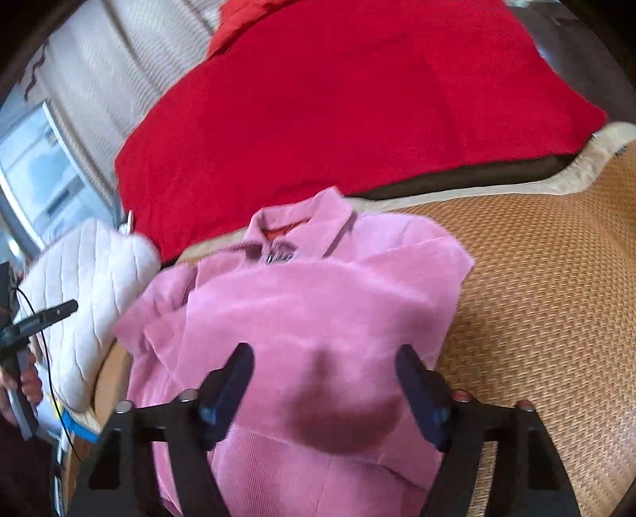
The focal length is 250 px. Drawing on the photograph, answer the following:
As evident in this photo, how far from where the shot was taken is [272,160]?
0.419 meters

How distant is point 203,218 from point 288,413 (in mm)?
511

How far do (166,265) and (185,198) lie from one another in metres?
0.210

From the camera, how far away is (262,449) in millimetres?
155

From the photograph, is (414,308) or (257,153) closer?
(414,308)

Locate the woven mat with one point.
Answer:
(536, 298)

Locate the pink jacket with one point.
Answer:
[301, 318]

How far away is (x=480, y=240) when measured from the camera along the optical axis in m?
0.219

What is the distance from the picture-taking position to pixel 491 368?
0.139 metres

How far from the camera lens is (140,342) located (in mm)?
293

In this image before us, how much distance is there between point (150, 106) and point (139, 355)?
0.978 m

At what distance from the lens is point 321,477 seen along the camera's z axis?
0.128m

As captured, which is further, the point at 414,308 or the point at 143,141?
the point at 143,141

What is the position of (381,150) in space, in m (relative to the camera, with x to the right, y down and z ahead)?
(0.093, -0.198, 0.336)

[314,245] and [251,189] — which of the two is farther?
[251,189]

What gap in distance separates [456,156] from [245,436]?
1.386 ft

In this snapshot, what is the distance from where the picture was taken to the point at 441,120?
0.280m

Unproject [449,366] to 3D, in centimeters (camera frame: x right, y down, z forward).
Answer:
(9.6, 6.7, 15.7)

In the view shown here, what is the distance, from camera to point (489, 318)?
0.164 metres
